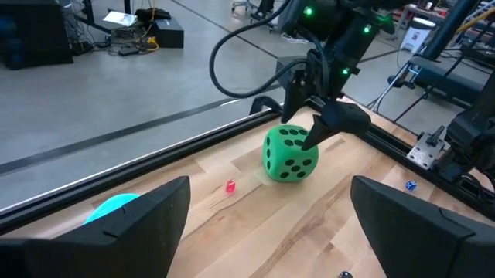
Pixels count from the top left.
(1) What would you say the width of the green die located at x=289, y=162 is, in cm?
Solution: Approx. 9.7 centimetres.
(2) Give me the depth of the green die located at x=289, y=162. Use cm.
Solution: Approx. 43.0 centimetres.
